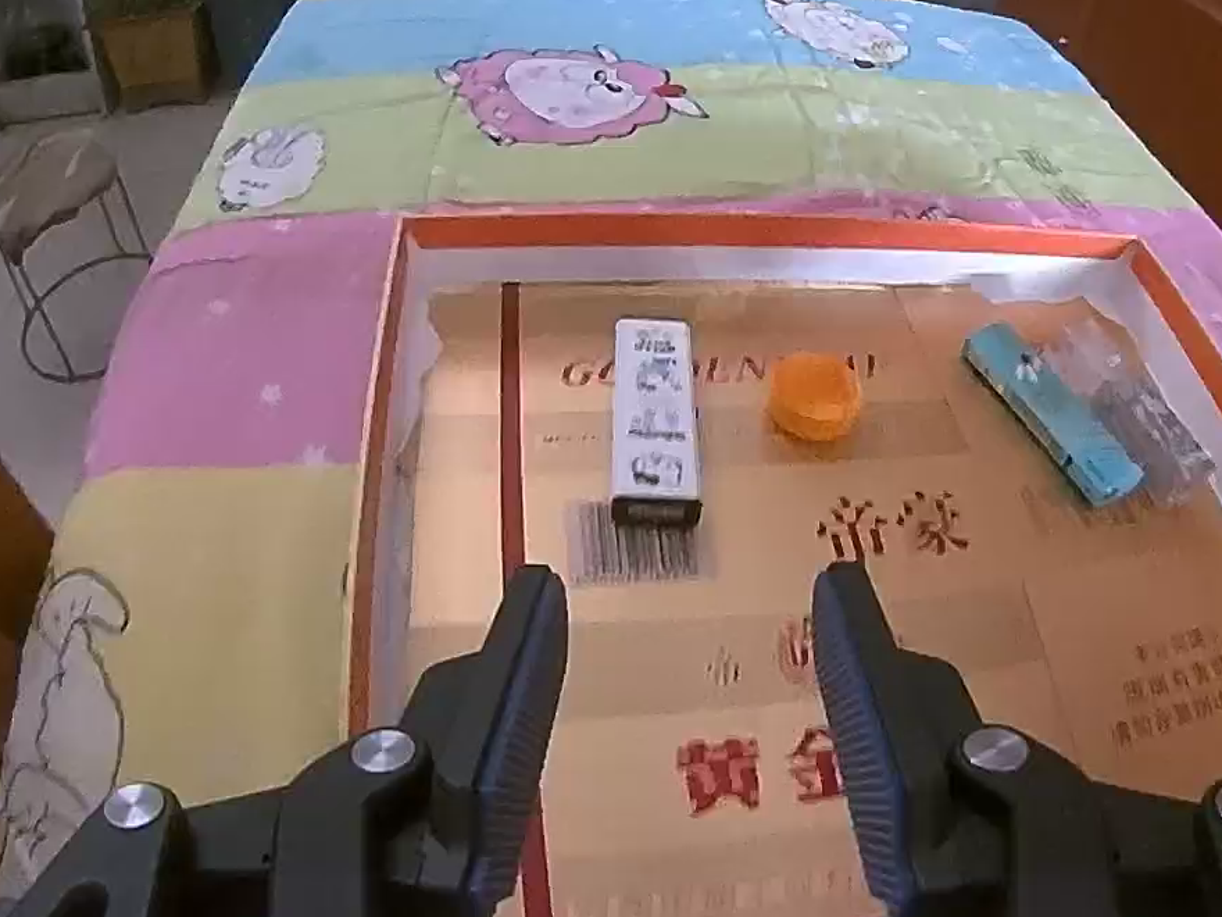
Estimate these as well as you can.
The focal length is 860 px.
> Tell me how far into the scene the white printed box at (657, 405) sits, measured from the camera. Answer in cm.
Its depth is about 25.5 cm.
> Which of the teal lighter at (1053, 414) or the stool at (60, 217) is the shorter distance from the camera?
That's the teal lighter.
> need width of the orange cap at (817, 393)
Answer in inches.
roughly 1.3 in
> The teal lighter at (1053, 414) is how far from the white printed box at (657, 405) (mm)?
Roughly 138 mm in a straight line.
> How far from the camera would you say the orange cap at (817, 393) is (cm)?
Depth: 27.0 cm.
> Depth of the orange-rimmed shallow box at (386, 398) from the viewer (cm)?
The depth is 23.6 cm.
